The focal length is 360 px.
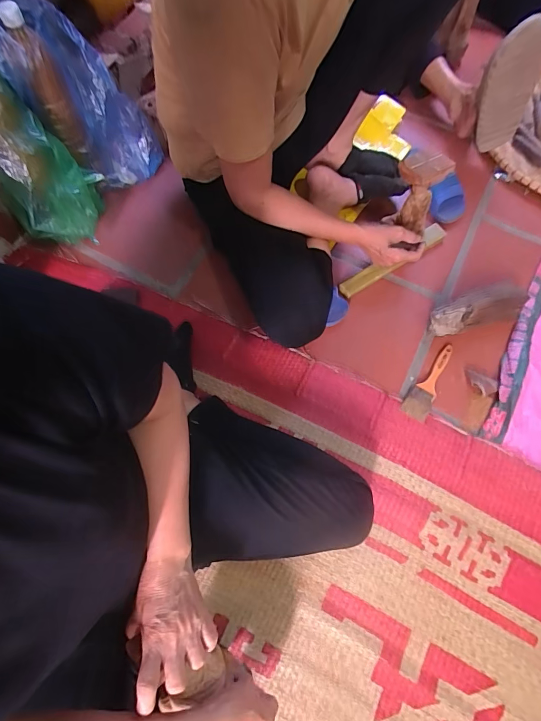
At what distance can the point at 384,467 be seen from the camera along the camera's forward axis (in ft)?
2.12

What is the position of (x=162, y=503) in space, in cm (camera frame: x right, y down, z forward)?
(-12.9, 17.1, 40.6)

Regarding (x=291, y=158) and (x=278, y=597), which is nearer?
(x=278, y=597)

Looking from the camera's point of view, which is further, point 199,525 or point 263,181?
point 263,181

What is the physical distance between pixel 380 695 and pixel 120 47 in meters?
1.30

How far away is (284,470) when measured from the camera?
1.677 ft

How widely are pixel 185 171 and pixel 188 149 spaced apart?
61 millimetres

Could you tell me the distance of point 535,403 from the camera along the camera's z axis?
2.274 ft

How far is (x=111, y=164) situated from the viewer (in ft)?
2.57

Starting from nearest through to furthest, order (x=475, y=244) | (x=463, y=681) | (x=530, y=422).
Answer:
(x=463, y=681)
(x=530, y=422)
(x=475, y=244)

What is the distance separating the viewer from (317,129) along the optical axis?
0.74 m

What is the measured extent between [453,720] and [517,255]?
88.6cm

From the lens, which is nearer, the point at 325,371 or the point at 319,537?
the point at 319,537

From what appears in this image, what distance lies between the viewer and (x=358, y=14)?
556 millimetres

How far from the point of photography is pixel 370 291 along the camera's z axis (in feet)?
2.63

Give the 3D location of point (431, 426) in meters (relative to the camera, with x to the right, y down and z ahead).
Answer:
(0.303, 0.130, 0.680)

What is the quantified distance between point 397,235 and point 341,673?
0.75 meters

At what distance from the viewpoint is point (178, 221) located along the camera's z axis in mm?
839

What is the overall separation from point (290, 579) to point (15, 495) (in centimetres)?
51.0

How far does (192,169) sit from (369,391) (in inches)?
21.27

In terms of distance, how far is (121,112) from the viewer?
71.6 cm

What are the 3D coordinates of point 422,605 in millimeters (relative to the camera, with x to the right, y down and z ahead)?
(247, 403, 565)

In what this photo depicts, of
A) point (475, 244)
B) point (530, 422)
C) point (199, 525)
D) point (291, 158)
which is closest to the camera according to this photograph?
point (199, 525)
